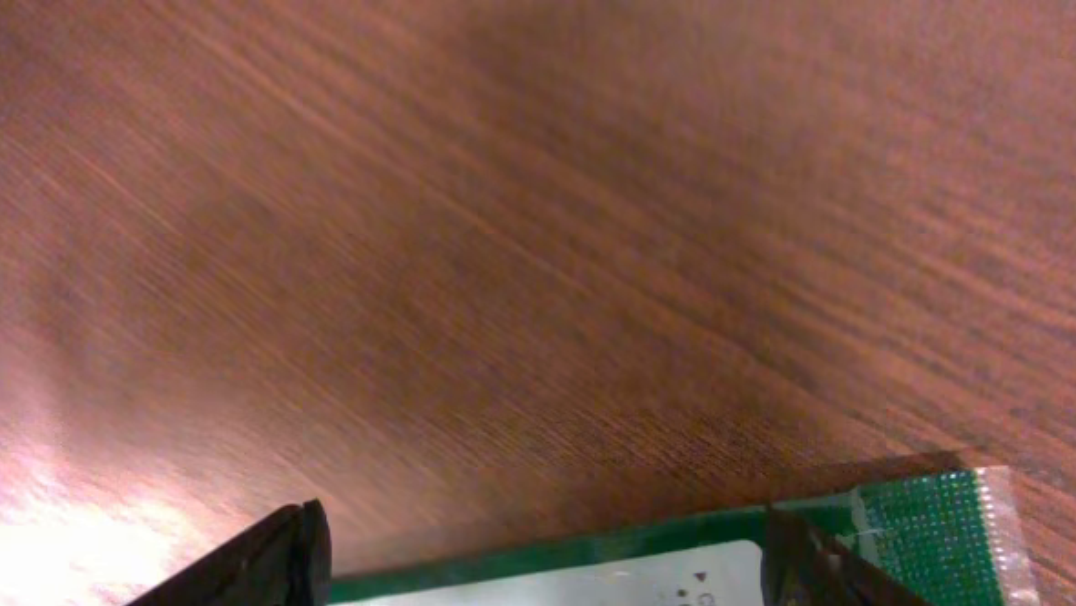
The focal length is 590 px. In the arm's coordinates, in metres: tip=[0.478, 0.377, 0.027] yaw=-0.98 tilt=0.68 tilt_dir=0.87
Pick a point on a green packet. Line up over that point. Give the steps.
Green packet: at (642, 592)
Spot straight below the gripper: (562, 525)
Gap right in the image ≈ 0.016 m
Gap up in the image ≈ -0.012 m
Image right, in the arm's axes = (cos(yaw), sin(yaw)) = (cos(-0.98), sin(-0.98)) = (0.557, -0.830)
Image up, in the arm's axes = (-sin(yaw), cos(yaw)) = (0.830, 0.557)
Move = gap right · image right + gap up · image up = 0.016 · (0.557, -0.830) + (-0.012) · (0.830, 0.557) = (-0.001, -0.020) m
Goal = tip + move = (0.478, 0.377) + (-0.001, -0.020) = (0.477, 0.357) m
Length of the move = √((-0.001)² + (-0.020)²) = 0.02002 m
Lined up before moving (within 0.02 m)? 0.02002 ≥ 0.02, so no
